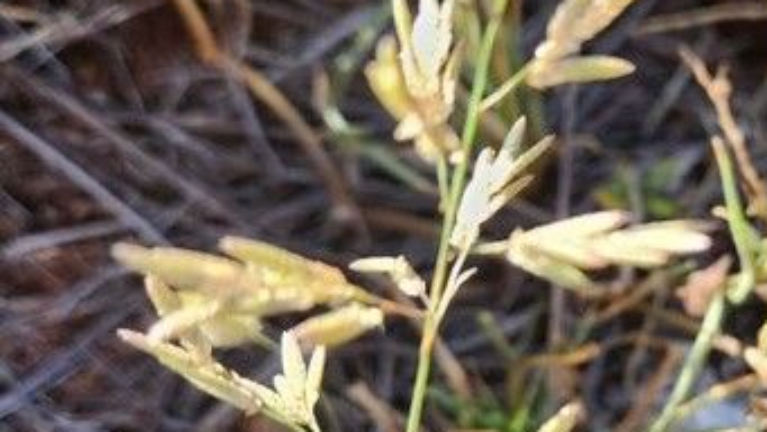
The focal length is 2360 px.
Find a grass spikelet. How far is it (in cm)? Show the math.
Location: (601, 246)
Opposite edges: (507, 253), (707, 237)
Size in pixels = sqrt((707 - 507)^2 + (253 - 237)^2) = 201 px
True size: about 1.3 cm
Depth = focal length * true size / size in pixels = 2360 * 1.3 / 201 = 15.3 cm
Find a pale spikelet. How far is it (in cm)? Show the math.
Location: (230, 289)
Opposite edges: (122, 264), (358, 289)
Size in pixels = sqrt((358 - 122)^2 + (289 - 264)^2) = 237 px
True size: about 1.5 cm
Depth = focal length * true size / size in pixels = 2360 * 1.5 / 237 = 14.9 cm
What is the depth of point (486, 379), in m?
0.23
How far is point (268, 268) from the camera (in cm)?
15.2
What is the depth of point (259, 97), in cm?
23.9
